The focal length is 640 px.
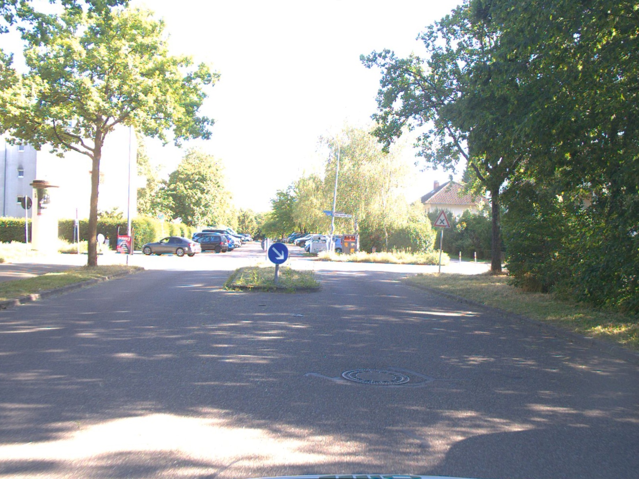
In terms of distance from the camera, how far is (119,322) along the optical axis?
1168 centimetres

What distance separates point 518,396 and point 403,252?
40.7 meters

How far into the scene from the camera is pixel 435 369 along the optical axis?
781cm

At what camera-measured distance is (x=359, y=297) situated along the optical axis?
673 inches

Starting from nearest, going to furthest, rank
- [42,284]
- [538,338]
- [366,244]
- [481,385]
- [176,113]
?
[481,385], [538,338], [42,284], [176,113], [366,244]

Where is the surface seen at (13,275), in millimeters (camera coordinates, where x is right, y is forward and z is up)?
(-10297, 22001, -1155)

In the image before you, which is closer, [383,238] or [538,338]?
[538,338]

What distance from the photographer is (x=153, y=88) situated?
23188 mm

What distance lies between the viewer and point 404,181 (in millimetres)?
52402

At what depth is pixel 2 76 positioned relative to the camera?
21.7 m

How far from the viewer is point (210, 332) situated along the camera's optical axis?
407 inches

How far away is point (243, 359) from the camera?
807 cm

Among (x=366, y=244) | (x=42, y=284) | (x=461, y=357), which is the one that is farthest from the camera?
(x=366, y=244)

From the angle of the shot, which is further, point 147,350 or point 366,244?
point 366,244

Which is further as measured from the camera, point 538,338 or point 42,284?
point 42,284

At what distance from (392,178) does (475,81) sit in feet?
124

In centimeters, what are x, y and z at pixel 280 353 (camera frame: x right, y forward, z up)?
(-51, 849, -143)

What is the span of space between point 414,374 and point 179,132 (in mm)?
21005

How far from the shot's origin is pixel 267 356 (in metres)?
8.30

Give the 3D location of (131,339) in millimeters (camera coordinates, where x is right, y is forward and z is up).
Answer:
(-2792, 9666, -1415)

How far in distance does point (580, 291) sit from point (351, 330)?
6.36m

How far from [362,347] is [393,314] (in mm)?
4048

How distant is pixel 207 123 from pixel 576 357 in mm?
19072
